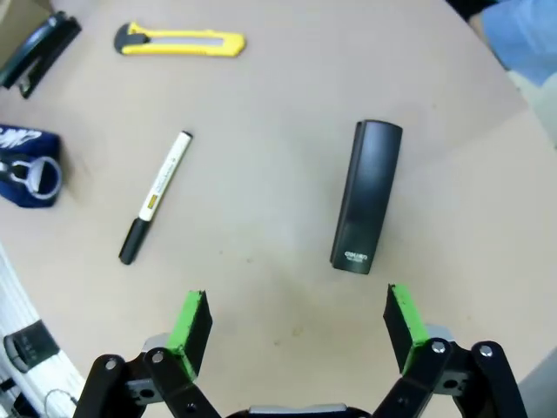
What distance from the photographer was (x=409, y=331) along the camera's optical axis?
0.099 meters

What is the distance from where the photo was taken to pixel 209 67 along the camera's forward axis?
0.868 feet

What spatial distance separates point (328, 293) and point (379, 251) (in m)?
0.056

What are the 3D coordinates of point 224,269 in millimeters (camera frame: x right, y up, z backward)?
(-48, -48, -275)

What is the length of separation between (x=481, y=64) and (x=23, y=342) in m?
0.776

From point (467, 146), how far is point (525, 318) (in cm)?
18.4

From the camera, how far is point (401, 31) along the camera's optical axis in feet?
0.784

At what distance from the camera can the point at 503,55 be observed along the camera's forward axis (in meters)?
0.217

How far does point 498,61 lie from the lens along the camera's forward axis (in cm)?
22.8

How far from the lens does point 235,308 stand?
276 mm

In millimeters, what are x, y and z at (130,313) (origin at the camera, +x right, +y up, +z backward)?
(-153, -101, -294)

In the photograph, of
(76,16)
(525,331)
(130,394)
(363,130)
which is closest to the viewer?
(130,394)

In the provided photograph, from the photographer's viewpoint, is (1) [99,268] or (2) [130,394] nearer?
(2) [130,394]

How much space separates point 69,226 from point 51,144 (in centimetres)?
9.2

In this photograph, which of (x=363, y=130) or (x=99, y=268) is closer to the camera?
(x=363, y=130)

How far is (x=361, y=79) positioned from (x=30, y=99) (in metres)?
0.394

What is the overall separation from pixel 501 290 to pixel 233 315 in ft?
0.836

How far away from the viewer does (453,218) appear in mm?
245

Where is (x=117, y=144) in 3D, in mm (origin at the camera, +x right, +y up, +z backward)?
(-161, 70, -282)

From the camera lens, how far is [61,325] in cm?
31.3

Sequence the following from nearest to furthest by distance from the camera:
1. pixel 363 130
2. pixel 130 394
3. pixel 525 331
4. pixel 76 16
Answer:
pixel 130 394
pixel 363 130
pixel 525 331
pixel 76 16

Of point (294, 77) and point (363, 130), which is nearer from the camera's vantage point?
point (363, 130)

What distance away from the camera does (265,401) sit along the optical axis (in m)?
0.282
